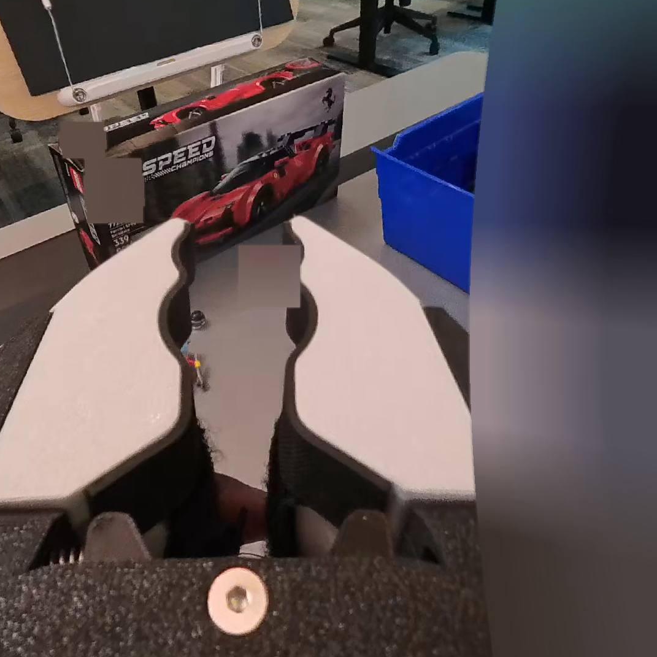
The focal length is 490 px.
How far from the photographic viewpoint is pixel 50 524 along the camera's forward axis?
0.060 meters

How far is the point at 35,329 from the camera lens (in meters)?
0.084

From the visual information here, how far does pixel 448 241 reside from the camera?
1.378ft

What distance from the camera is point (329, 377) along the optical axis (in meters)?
0.083

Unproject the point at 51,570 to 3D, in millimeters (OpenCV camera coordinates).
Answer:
(-30, 26, 53)

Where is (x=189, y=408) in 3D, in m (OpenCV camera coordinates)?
(-0.022, 0.012, 0.075)

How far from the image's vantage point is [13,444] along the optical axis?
0.218 ft

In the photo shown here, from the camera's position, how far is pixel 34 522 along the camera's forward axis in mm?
59

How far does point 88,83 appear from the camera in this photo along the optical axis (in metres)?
0.380

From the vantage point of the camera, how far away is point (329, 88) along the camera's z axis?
44.2 centimetres

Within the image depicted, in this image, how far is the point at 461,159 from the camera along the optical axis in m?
0.504

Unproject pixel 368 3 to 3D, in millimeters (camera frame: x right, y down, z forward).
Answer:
(203, -1637, 2342)
